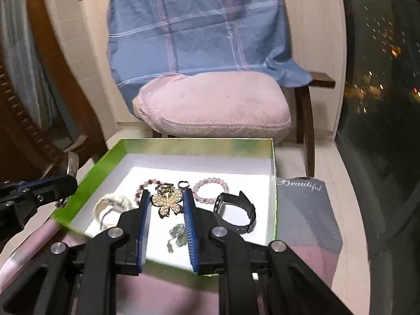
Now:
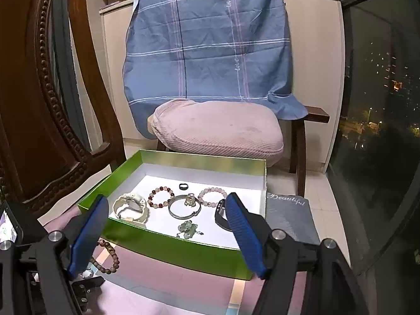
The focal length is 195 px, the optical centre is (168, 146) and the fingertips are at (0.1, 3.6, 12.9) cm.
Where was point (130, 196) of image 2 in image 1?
[111, 197]
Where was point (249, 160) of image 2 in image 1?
[252, 140]
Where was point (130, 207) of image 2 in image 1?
[115, 209]
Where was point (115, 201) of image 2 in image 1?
[96, 205]
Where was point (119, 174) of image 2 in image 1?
[99, 170]
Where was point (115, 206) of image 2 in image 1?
[98, 209]
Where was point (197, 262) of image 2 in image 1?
[189, 279]
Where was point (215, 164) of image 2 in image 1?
[212, 148]
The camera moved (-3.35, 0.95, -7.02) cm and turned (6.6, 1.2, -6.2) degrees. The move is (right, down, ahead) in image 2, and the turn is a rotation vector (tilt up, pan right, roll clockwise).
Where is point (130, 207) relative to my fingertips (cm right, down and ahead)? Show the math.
In image 1: (115, 209)
Lens distortion: small
Without the rotation = (115, 209) rotated by (-6.6, -1.2, 6.2) degrees = (100, 229)
Shift in x = 100 − 130 = -30 px
Pixels from centre = 100 − 168 = -68 px
Depth = (focal length × move right − pixels from centre × move ahead) / shift = (195 × (-3.35) − (-68) × (-7.02)) / (-30) = (-653.25 − 477.36) / (-30) = -1130.61 / (-30) = 37.7 cm
Right of the camera ≈ -7.7 cm
Down from the camera ≈ 12.4 cm
Offset = (right, down, depth) − fingertips = (-7.7, 12.4, 37.7) − (0.1, 3.6, 12.9) = (-7.8, 8.8, 24.8) cm
Is that point where the fingertips would close? no
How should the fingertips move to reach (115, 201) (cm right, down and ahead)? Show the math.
In image 1: (96, 205)
Lens distortion: too large to triangulate
Estimated depth ≈ 34.2 cm
Right of the camera ≈ -9.8 cm
Down from the camera ≈ 10.3 cm
Offset = (right, down, depth) − fingertips = (-9.8, 10.3, 34.2) − (0.1, 3.6, 12.9) = (-9.9, 6.7, 21.3) cm
Is that point where the fingertips would close? no
